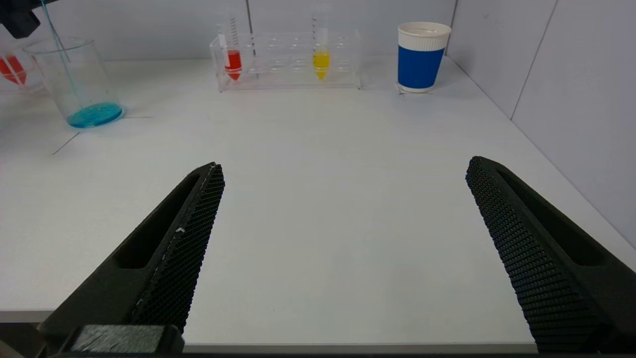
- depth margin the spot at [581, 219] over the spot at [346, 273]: 44 mm
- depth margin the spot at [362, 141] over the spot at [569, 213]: 102 mm
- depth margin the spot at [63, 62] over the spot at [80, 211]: 80 mm
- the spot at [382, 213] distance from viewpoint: 295 mm
